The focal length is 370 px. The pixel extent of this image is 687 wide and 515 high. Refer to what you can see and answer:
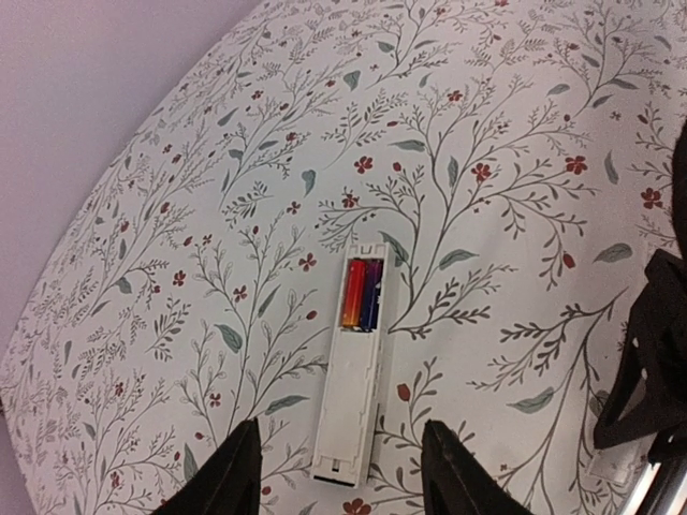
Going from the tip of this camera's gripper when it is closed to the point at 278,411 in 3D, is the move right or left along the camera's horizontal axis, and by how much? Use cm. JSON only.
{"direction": "left", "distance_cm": 4.3}

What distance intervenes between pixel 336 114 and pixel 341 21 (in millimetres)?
190

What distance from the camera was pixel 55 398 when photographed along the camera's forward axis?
1.084ft

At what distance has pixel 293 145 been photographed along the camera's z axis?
337 mm

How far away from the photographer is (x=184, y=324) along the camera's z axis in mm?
295

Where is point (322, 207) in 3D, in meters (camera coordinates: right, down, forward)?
(-0.014, -0.036, 0.291)

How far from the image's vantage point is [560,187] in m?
0.223

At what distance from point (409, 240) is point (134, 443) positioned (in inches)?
11.55

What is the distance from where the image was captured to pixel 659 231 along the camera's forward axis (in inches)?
7.13

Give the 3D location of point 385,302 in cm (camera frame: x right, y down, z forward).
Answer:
(3.0, 3.3, 23.8)

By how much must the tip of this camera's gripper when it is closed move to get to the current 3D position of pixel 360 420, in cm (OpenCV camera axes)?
(1.1, 4.1, 9.5)

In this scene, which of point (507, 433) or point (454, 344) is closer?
point (507, 433)

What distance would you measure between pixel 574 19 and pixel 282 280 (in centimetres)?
40.1

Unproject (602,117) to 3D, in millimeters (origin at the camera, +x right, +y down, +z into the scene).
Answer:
(211, -109, 230)

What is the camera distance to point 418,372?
21.0 centimetres

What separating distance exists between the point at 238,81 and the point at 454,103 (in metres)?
0.296

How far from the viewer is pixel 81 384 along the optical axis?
0.320 m

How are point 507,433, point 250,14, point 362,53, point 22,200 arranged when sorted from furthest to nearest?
point 250,14 → point 22,200 → point 362,53 → point 507,433

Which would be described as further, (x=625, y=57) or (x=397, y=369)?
(x=625, y=57)

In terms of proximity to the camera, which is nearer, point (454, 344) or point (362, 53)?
point (454, 344)

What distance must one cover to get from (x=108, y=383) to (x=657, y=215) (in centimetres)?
49.1

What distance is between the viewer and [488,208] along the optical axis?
23.7 centimetres

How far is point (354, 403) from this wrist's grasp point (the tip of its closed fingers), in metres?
0.105

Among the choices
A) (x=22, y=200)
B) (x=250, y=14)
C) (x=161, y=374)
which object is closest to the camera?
(x=161, y=374)

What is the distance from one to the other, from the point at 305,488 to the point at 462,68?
36.9 cm

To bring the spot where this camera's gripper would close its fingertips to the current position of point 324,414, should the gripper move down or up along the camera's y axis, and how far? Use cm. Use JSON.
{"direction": "down", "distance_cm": 4.1}

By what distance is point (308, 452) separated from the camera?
0.212m
